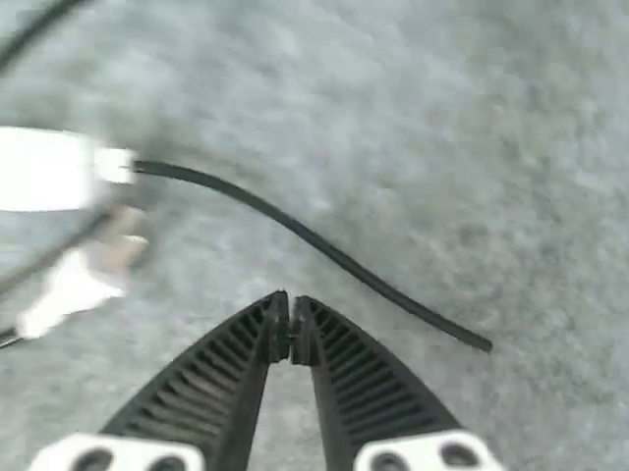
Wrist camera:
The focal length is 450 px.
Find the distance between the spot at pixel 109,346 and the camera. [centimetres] 15.6 cm
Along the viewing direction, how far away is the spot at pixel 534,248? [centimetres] 15.4 cm
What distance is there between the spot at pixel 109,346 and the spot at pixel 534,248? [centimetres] 15.1 cm
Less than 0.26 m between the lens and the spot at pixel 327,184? Yes
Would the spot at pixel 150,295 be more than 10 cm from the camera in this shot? Yes
